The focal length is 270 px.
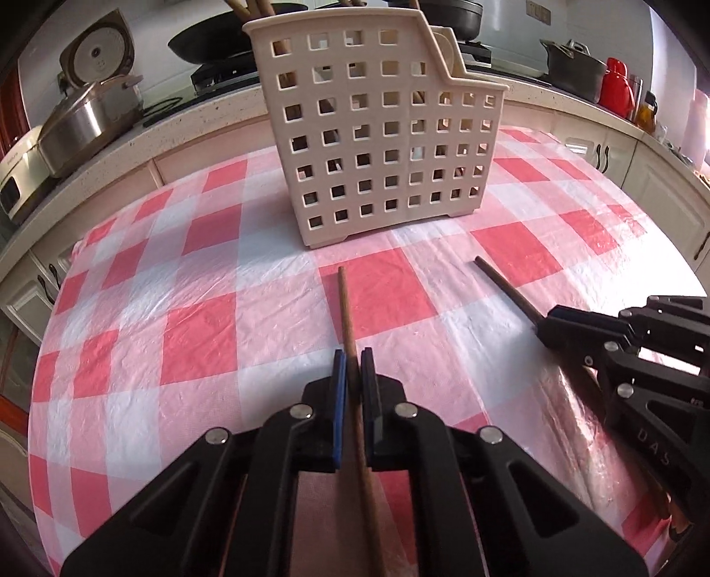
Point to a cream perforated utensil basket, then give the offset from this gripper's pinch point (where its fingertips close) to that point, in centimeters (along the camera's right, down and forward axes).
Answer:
[377,129], offset (1.3, -12.3, 0.0)

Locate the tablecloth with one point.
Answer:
(199, 320)

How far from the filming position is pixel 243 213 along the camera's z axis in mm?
227

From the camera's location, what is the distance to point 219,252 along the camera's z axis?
197 millimetres

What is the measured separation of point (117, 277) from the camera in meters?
0.196

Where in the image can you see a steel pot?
(84, 124)

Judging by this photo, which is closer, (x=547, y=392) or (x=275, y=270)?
(x=547, y=392)

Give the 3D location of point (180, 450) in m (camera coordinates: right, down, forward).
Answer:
(-0.091, 0.083, 0.104)

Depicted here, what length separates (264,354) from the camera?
13.9cm

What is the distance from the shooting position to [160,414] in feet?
0.382

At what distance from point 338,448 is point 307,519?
0.056 metres

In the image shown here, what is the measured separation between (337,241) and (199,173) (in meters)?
0.271

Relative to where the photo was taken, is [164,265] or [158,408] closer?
[158,408]

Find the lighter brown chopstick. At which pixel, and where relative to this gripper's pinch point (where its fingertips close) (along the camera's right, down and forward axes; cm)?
(345,306), offset (-0.4, -2.7, 2.0)

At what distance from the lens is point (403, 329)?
0.143 metres

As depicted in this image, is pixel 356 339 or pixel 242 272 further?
pixel 242 272

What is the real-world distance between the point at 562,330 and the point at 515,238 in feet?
0.310

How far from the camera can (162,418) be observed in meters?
0.115

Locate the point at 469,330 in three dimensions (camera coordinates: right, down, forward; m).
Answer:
(0.062, 0.021, 0.138)

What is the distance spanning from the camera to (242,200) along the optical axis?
244 millimetres

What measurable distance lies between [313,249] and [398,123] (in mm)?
100

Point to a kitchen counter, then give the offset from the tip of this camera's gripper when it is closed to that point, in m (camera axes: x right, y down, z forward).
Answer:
(147, 132), offset (-0.264, -0.238, 0.099)

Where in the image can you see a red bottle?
(619,87)
